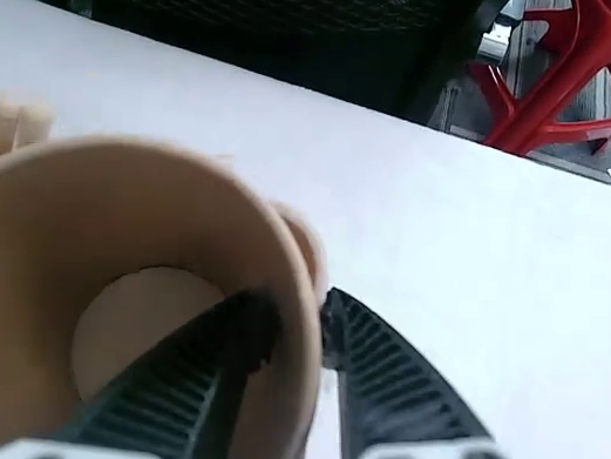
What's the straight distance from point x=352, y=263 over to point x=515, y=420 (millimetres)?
A string stretched from point x=352, y=263 to point x=515, y=420 would measure 118 millimetres.
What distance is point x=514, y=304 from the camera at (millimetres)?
From the lens, point x=514, y=304 is about 303 millimetres away.
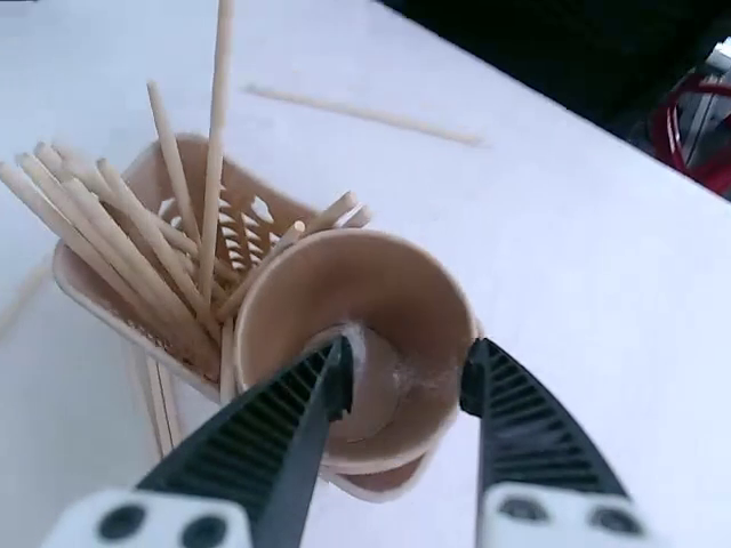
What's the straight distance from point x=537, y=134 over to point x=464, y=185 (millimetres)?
A string stretched from point x=537, y=134 to point x=464, y=185 would measure 86 millimetres.
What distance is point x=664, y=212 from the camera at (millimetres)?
From the lens, point x=664, y=212 is about 428 millimetres away.
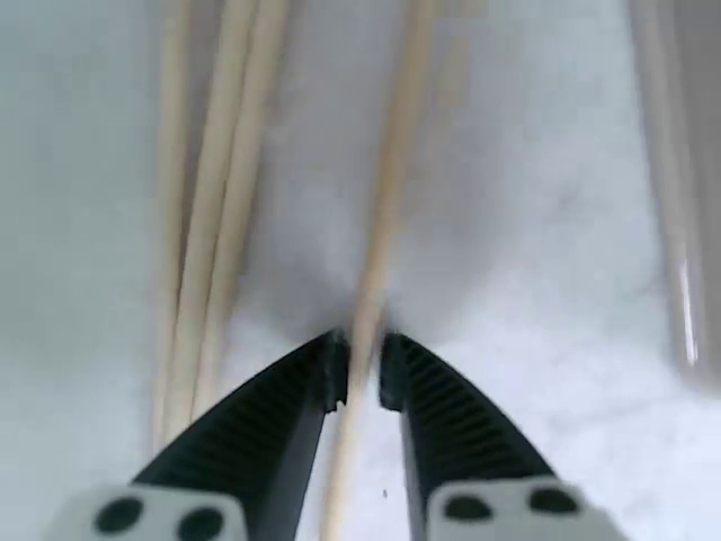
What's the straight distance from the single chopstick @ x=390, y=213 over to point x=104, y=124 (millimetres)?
A string stretched from the single chopstick @ x=390, y=213 to point x=104, y=124 would measure 70 millimetres.
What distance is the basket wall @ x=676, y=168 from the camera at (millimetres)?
From the lens, the basket wall @ x=676, y=168 is about 120 millimetres away.
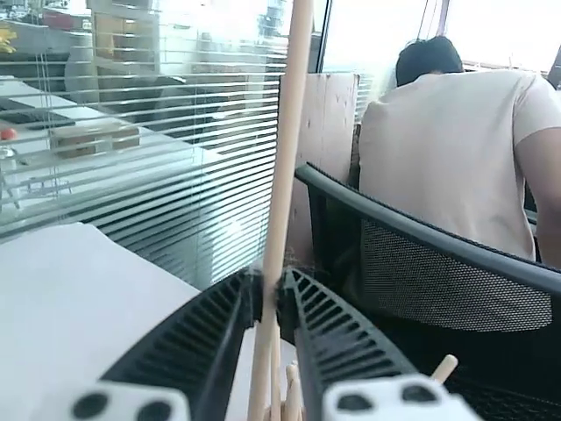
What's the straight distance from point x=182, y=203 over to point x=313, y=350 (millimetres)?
A string stretched from point x=182, y=203 to point x=313, y=350 would measure 959 millimetres.
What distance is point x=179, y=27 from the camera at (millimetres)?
From the lens, point x=179, y=27 is about 870 millimetres away.
